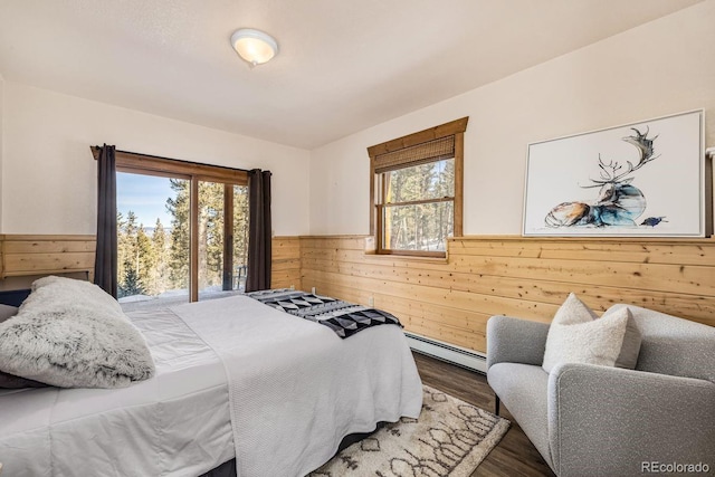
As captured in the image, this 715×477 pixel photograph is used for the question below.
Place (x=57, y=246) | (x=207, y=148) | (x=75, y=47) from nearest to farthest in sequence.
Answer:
(x=75, y=47), (x=57, y=246), (x=207, y=148)

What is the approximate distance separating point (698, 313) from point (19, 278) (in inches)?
197

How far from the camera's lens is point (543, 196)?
2.35 metres

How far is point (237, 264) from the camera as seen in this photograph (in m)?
4.04

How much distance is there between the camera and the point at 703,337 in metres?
1.30

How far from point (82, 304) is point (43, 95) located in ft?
9.20

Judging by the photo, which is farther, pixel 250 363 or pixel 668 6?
pixel 668 6

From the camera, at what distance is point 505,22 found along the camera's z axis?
1919mm

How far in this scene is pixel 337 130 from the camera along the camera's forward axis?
3.88 meters

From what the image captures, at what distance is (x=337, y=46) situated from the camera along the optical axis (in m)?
2.14

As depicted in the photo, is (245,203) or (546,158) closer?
(546,158)

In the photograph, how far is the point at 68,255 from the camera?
2.95 m

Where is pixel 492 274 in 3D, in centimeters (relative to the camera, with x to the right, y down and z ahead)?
(118, 31, 262)

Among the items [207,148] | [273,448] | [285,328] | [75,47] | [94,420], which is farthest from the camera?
[207,148]

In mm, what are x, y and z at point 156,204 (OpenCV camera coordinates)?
(-2332, -390, 3469)

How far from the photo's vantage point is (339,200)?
14.0 ft

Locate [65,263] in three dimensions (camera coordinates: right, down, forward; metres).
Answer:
(-2.87, 0.24, 2.93)

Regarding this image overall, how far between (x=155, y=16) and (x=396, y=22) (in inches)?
58.9

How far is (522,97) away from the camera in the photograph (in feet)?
8.21

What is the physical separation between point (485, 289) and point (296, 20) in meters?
2.51

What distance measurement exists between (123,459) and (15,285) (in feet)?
7.32

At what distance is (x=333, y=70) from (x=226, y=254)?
2667 millimetres

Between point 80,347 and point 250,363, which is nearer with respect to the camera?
point 80,347
